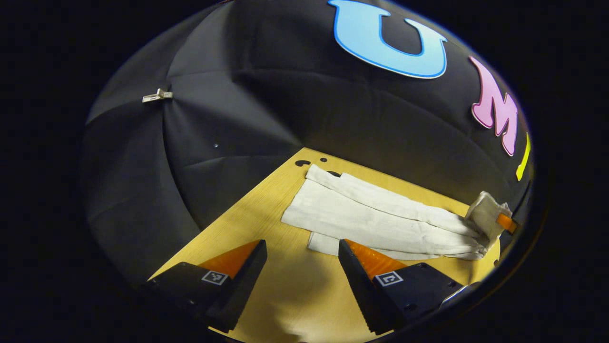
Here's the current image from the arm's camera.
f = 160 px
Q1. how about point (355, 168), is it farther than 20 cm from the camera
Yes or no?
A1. Yes

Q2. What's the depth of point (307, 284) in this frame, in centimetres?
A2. Point (307, 284) lies at roughly 16.2 cm from the camera.

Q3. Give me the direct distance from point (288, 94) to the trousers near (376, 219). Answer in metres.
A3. Straight-line distance, point (288, 94) to the trousers near (376, 219): 0.434 m.

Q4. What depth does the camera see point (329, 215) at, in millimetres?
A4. Point (329, 215) sits 291 mm from the camera.

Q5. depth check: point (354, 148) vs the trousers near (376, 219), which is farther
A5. In terms of distance to the camera, between point (354, 148) and the trousers near (376, 219) the larger belongs to point (354, 148).

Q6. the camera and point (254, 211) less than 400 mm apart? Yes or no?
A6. Yes

